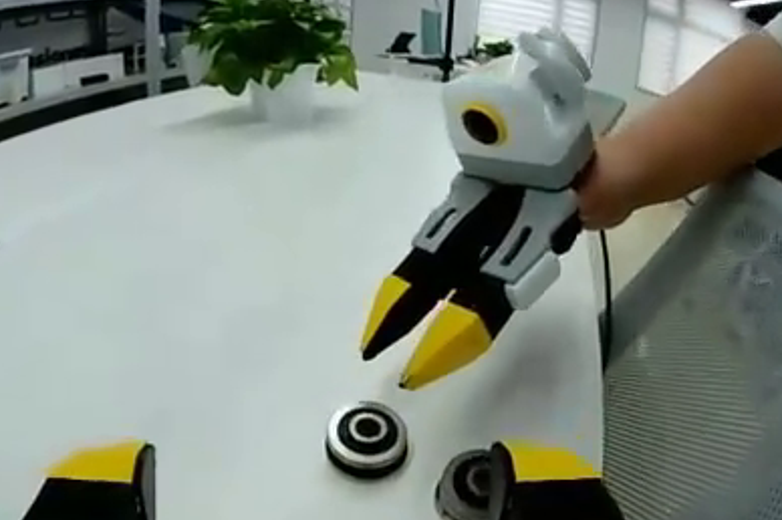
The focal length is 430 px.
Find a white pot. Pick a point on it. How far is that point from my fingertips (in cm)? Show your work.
Where the fingertips would meet: pixel (352, 454), depth ≈ 11.6 cm
White pot: pixel (291, 103), depth ≈ 85.9 cm
Forward = object depth - fingertip depth = 85.9 - 11.6 = 74.3 cm
Right of the fingertips ≈ -10.8 cm
Down from the fingertips ≈ -37.6 cm
Distance = √(forward² + right² + down²) = √(74.3² + (-10.8)² + (-37.6)²) = 84.0 cm
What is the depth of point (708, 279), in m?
0.234
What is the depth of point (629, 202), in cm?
22.7
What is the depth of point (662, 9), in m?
3.398
